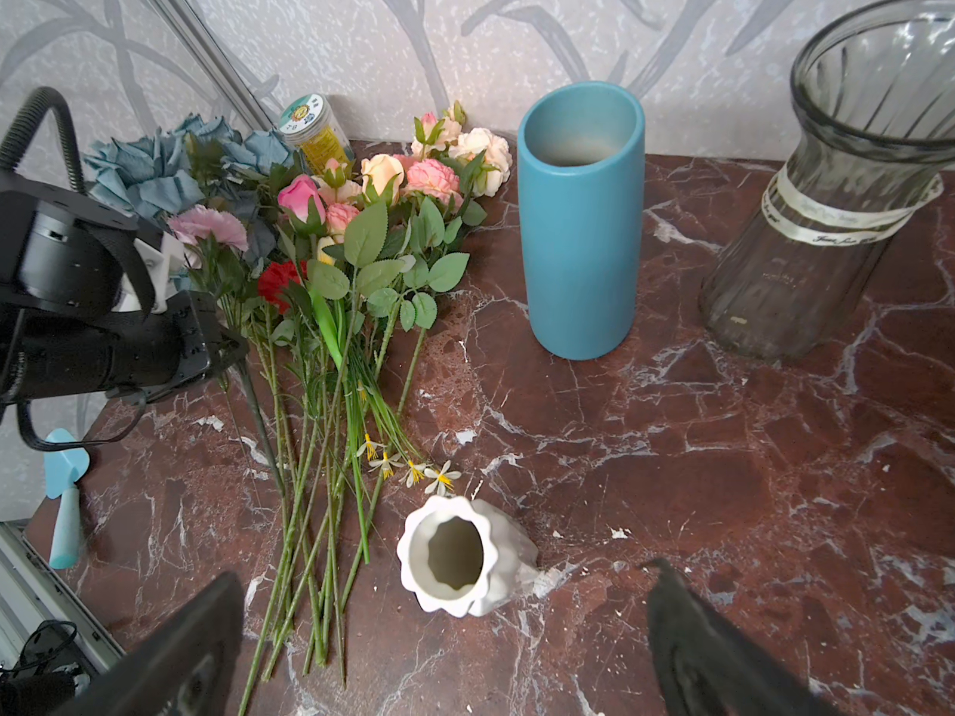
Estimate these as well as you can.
Operator: Would the stems at column 310, row 433 have to move rightward in the picture to reach its centre?
Robot: yes
Operator: If a laser dot intended for the stems at column 310, row 433 fell on the white vase at column 503, row 582, would the dot be off to the right or left of where it should be?
Robot: right
Operator: A laser rangefinder at the camera fires one pulse that strikes both the white vase at column 503, row 582 and the stems at column 310, row 433. Does the reflection off the white vase at column 503, row 582 come back later?
Robot: no
Operator: Relative to the white vase at column 503, row 582, does the stems at column 310, row 433 belong to the background or the foreground of the shot?
Robot: the background
